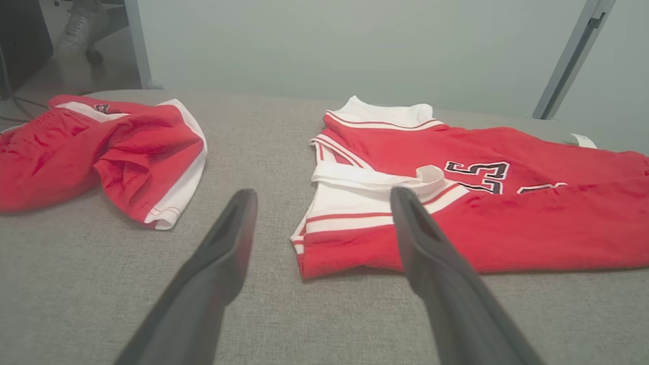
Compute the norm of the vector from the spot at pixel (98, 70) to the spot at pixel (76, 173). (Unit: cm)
159.5
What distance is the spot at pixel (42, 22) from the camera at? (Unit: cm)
140.4
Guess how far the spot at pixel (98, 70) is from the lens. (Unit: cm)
153.2
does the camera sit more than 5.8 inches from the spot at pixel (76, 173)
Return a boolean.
True
